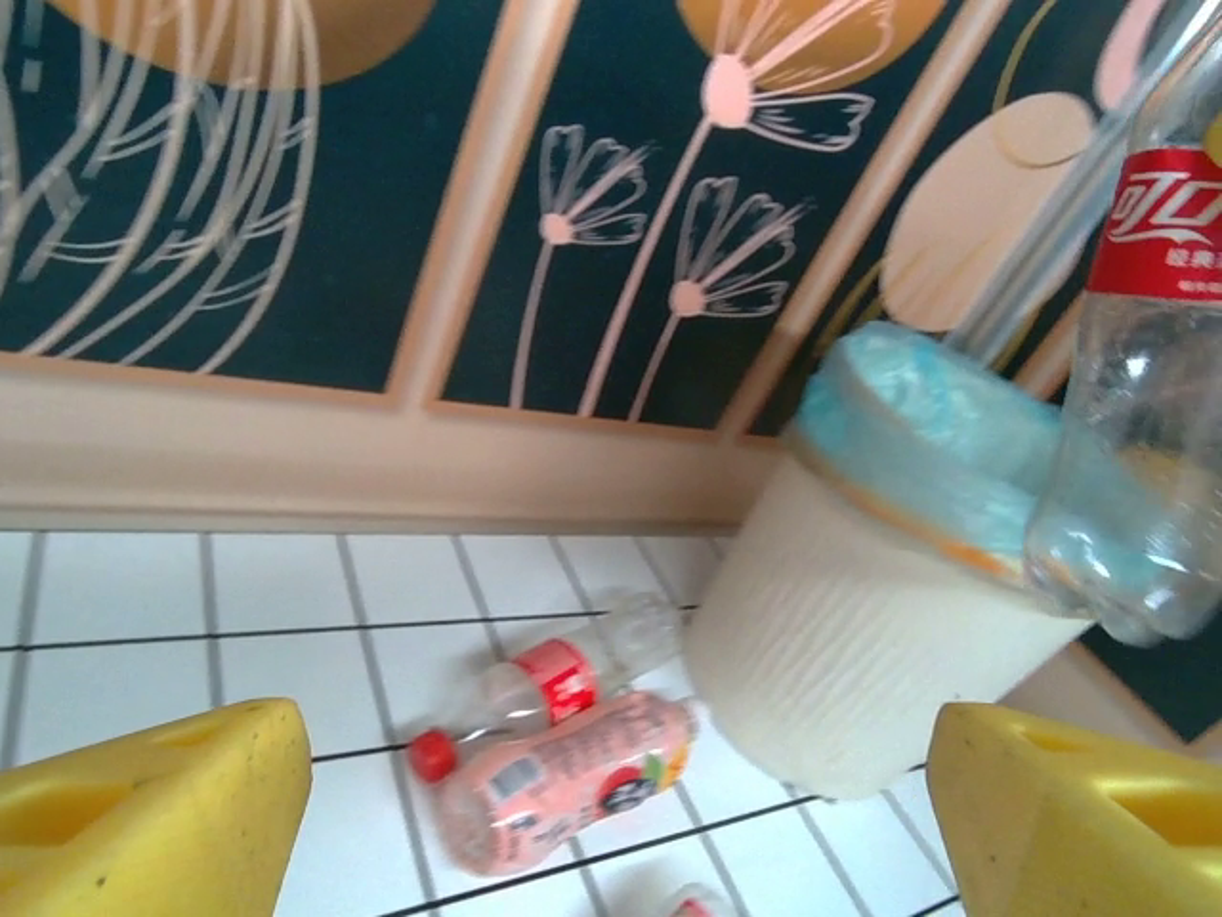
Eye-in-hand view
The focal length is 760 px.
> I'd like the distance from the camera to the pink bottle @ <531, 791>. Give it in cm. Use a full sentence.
The pink bottle @ <531, 791> sits 42.8 centimetres from the camera.
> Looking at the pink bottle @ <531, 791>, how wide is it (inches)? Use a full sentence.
The pink bottle @ <531, 791> is approximately 2.4 inches in width.
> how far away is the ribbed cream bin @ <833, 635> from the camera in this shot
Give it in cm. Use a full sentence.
The ribbed cream bin @ <833, 635> lies at roughly 52.5 centimetres from the camera.
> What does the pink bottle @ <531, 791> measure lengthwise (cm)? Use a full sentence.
Measured along its longest side, the pink bottle @ <531, 791> is about 18.1 centimetres.
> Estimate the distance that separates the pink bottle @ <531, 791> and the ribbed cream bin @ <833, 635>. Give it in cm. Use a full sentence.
A string stretched from the pink bottle @ <531, 791> to the ribbed cream bin @ <833, 635> would measure 23.2 centimetres.
